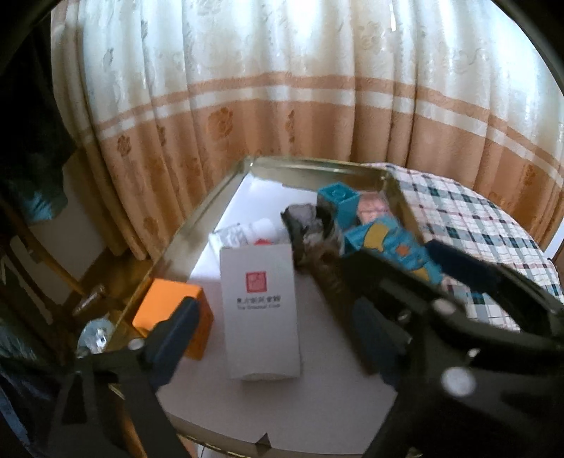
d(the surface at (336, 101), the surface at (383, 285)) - 43.1 centimetres
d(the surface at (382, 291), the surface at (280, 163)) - 23.9 centimetres
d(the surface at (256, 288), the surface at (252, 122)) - 51.6 centimetres
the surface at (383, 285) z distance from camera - 6.8 centimetres
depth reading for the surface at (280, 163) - 27.2 centimetres
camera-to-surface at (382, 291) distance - 6.8 centimetres
